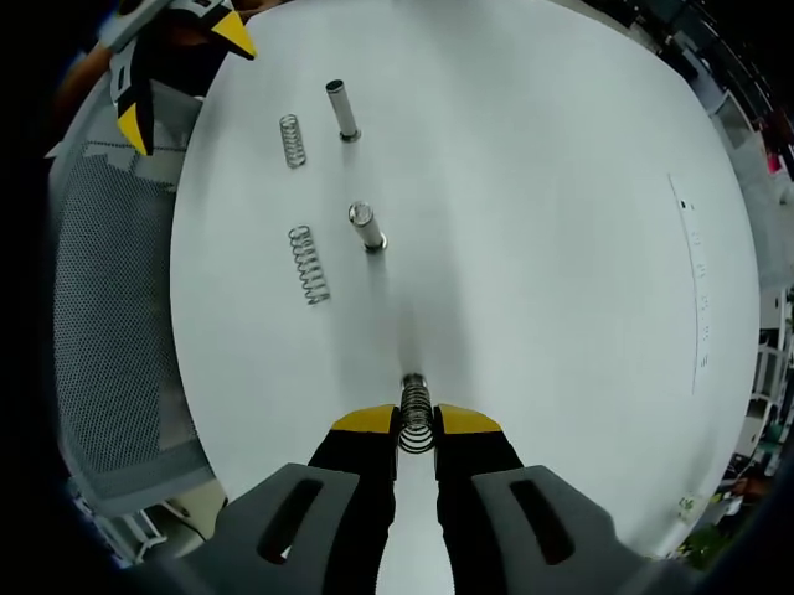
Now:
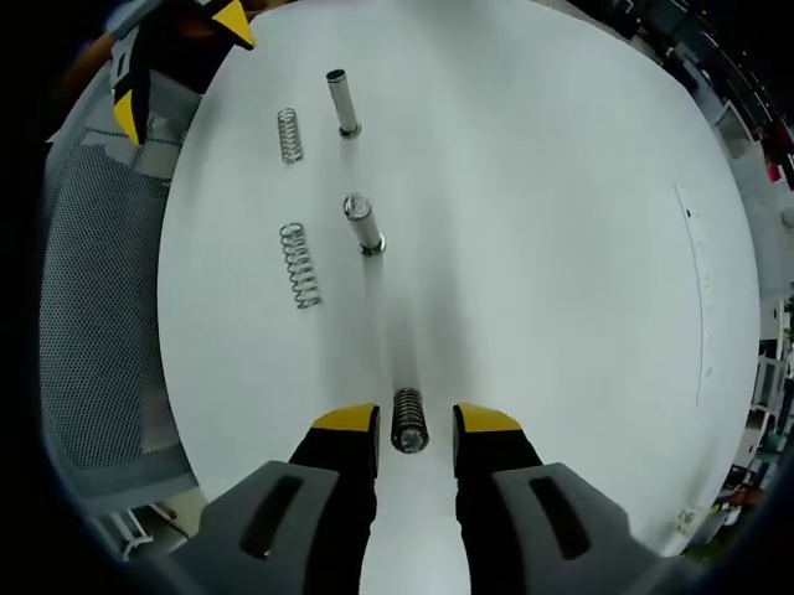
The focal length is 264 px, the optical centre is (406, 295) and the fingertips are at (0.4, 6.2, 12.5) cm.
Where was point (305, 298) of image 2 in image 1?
[315, 295]
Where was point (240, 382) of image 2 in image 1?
[254, 379]
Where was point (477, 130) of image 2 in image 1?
[472, 132]
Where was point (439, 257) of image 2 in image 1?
[439, 253]
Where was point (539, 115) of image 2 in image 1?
[533, 115]
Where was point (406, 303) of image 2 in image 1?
[409, 298]
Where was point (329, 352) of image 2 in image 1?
[339, 346]
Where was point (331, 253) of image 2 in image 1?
[337, 252]
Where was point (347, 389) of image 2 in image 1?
[358, 382]
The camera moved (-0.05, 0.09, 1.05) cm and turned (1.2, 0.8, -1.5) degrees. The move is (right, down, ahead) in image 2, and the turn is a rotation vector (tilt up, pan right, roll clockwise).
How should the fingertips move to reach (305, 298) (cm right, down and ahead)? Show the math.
Same point in image 1: (315, 295)
Lens distortion: small
Corrected for the turn = (315, 295) rotated by (-1.2, -0.8, 1.5) degrees = (311, 298)
Disparity in x = 311 - 305 = 6 px, too small to triangulate
Estimated depth: about 15.2 cm
Right of the camera: about -6.1 cm
Down from the camera: about 0.2 cm
From the fingertips = (right, down, depth) - fingertips = (-6.1, 0.2, 15.2) - (0.4, 6.2, 12.5) = (-6.5, -6.0, 2.7) cm
Between the fingers? no
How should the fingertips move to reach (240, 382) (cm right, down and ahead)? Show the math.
Same point in image 1: (254, 379)
Lens distortion: too large to triangulate
Estimated depth: about 14.6 cm
Right of the camera: about -11.3 cm
Down from the camera: about 5.9 cm
From the fingertips = (right, down, depth) - fingertips = (-11.3, 5.9, 14.6) - (0.4, 6.2, 12.5) = (-11.7, -0.3, 2.1) cm
Between the fingers? no
